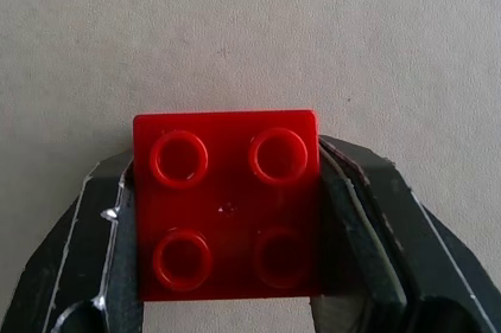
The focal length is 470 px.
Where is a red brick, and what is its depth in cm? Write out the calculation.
Position in the image: (226, 204)
Endpoints: (225, 113), (230, 299)
Size in pixels = sqrt((230 - 225)**2 + (299 - 113)**2) = 186 px
Physical size ~ 3.1 cm
Depth = focal length * physical size / size in pixels = 470 * 3.1 / 186 = 7.8 cm
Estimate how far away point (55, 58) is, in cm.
11.1
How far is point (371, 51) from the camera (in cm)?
11.4
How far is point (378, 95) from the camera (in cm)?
11.3
